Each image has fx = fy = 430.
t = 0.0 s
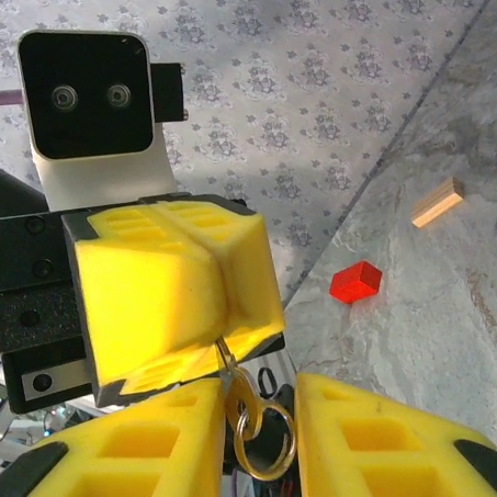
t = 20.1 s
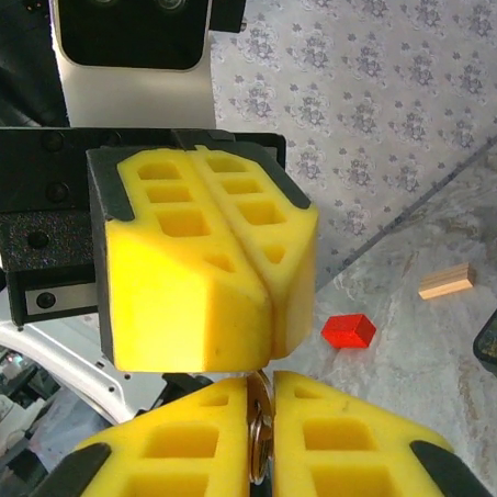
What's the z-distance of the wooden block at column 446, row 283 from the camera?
The depth is 48.3 centimetres.
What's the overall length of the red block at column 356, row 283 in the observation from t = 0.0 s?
Roughly 6.7 centimetres at its longest.
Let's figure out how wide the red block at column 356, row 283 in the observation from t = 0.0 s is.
I'd estimate 4.0 centimetres.
